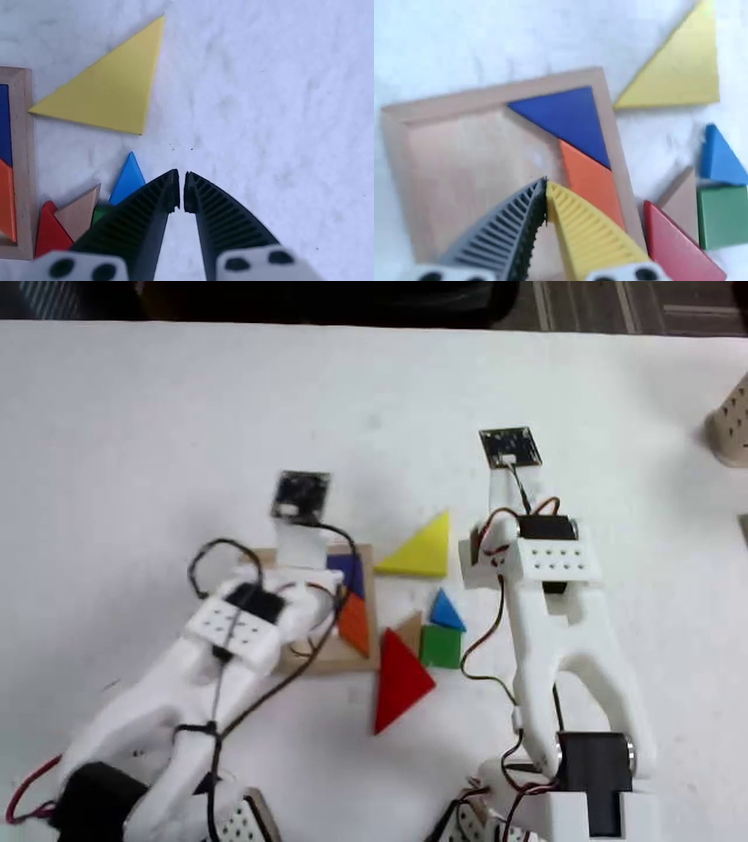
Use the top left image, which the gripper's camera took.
**What's the depth to the large yellow triangle located at column 107, row 93 (cm)? Answer in JSON.**
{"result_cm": 15.5}

**What's the distance to the small blue triangle located at column 132, row 175 from the camera position (cm)? Answer in JSON.**
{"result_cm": 16.6}

**What is the depth value of the spot at column 307, row 175 (cm)? Answer in JSON.**
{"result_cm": 17.0}

**What's the 3D distance the small blue triangle located at column 132, row 175 to the large yellow triangle located at column 107, row 93 (cm)? Answer in JSON.**
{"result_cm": 5.2}

**Could you estimate how far the spot at column 230, row 35 is from the camera (cm)? Answer in JSON.**
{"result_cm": 15.6}

**What's the z-distance of the spot at column 128, row 99 from the camera (cm)? Answer in JSON.**
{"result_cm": 15.6}

**Camera-to-spot at column 172, row 98 range (cm)? Answer in JSON.**
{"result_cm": 16.2}

